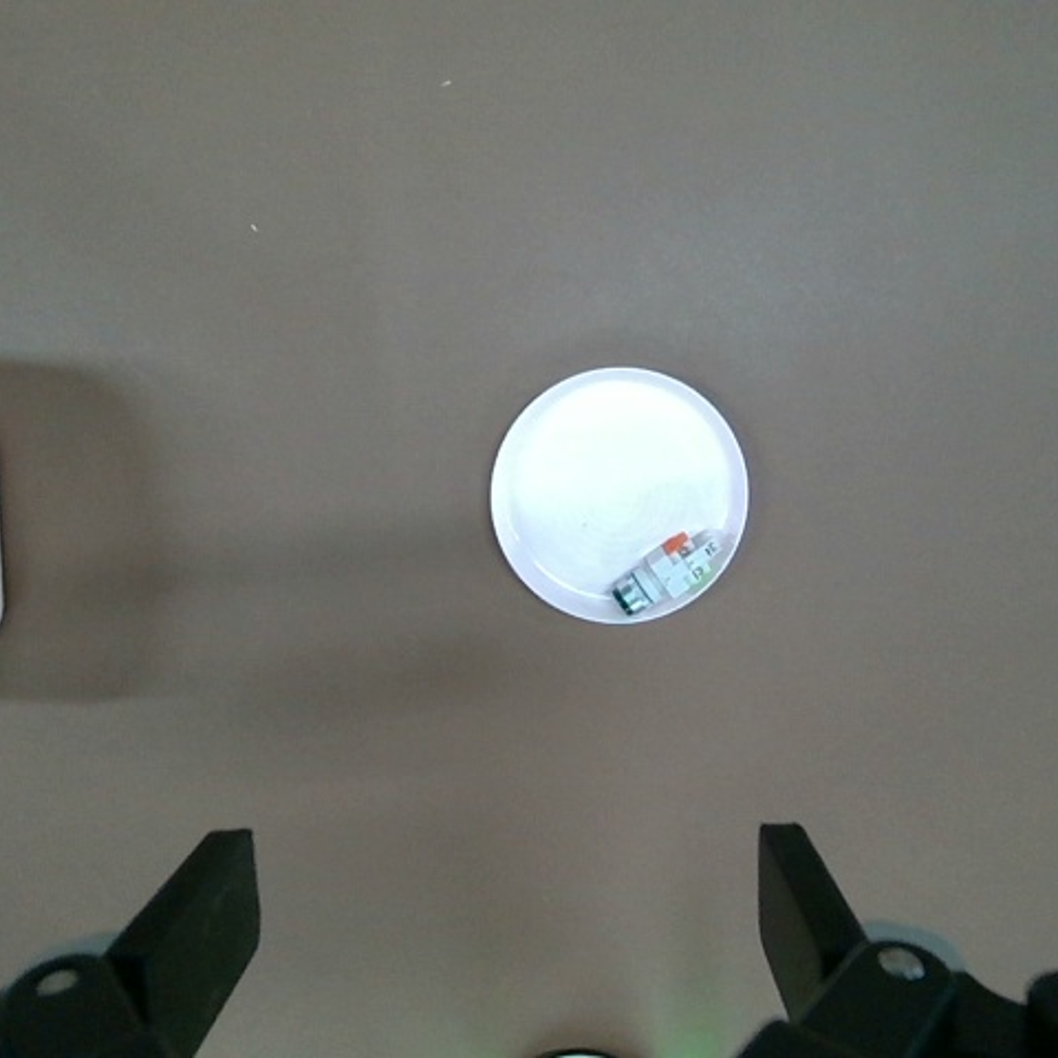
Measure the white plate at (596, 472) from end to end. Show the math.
True size ~ 18.5 cm
Edges: (490, 497), (748, 497)
Size in pixels = 748 - 490 = 258 px
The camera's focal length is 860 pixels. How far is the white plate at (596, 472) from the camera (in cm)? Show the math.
Distance from the camera = focal length * true size / size in pixels = 860 * 18.5 / 258 = 61.7 cm
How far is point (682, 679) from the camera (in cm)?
64.7
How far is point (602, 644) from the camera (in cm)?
64.3
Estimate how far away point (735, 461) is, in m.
0.61
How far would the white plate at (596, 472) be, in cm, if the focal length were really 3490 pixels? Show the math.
Distance from the camera = focal length * true size / size in pixels = 3490 * 18.5 / 258 = 250.3 cm
